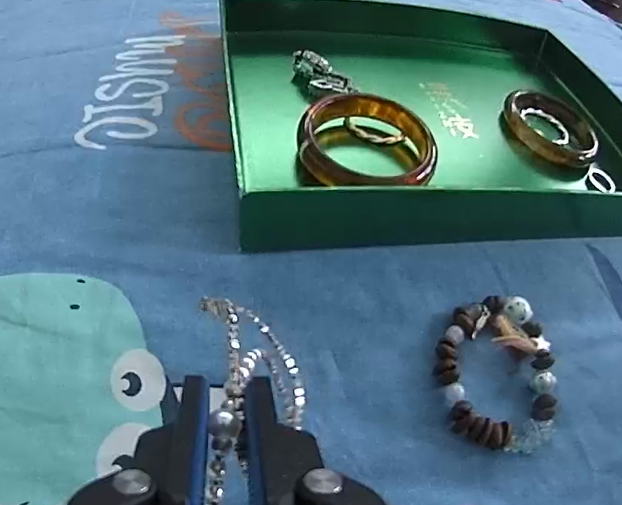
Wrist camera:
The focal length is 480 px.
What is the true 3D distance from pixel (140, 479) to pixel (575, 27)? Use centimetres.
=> 69.5
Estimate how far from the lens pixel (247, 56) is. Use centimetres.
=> 31.3
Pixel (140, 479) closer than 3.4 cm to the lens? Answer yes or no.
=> no
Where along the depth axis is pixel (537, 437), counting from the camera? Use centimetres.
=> 16.7
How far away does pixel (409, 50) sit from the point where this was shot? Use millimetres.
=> 347
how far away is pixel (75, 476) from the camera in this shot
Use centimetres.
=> 14.0
